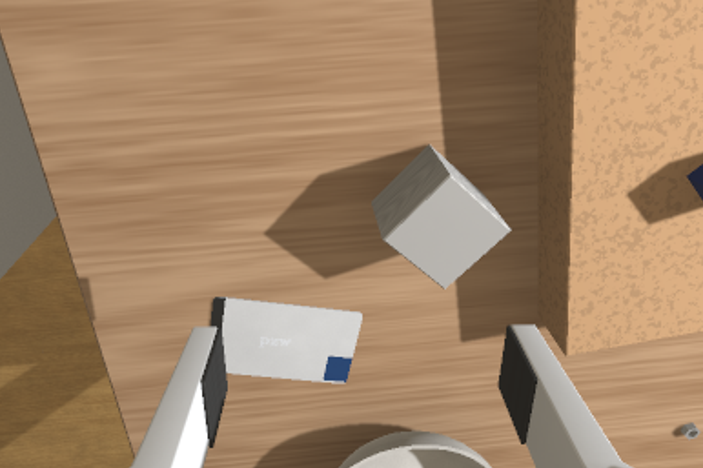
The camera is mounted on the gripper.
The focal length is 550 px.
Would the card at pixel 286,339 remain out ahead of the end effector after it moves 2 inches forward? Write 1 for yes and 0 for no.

1

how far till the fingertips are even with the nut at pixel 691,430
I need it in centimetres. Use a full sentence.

In the pointing direction, the distance still to close between the jaws and the nut at pixel 691,430 is 13.9 centimetres.

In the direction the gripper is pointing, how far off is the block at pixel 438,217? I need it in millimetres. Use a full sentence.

The block at pixel 438,217 lies ahead of the gripper tips, along the gripper axis, by 83 millimetres.

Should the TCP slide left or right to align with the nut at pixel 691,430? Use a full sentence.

To bring the tool in line with the nut at pixel 691,430, nudge it right.

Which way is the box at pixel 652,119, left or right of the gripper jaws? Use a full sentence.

From the hand's current position, the box at pixel 652,119 is to the right.

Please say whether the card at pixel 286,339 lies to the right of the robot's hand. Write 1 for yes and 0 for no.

0

